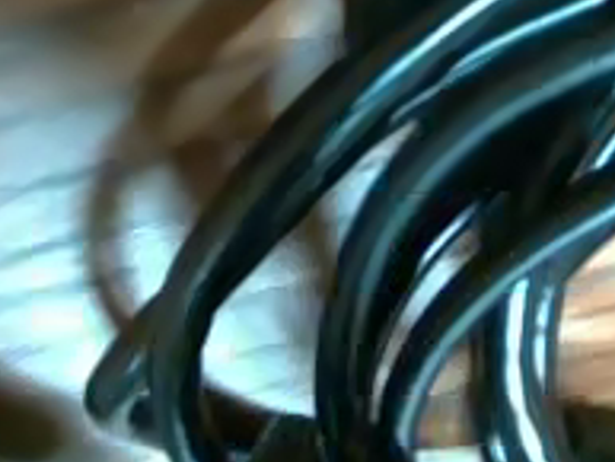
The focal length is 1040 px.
| sensor-to-point at (55,332) distance | 11 cm |
| the point at (603,65) depth (from camera) | 8 cm |
| sensor-to-point at (393,74) distance | 8 cm |
| estimated 3D distance, the point at (141,84) to the point at (227,348) | 3 cm |
| depth reading for the point at (141,84) | 9 cm |
| direct distance the point at (259,390)–the point at (55,332) | 2 cm |
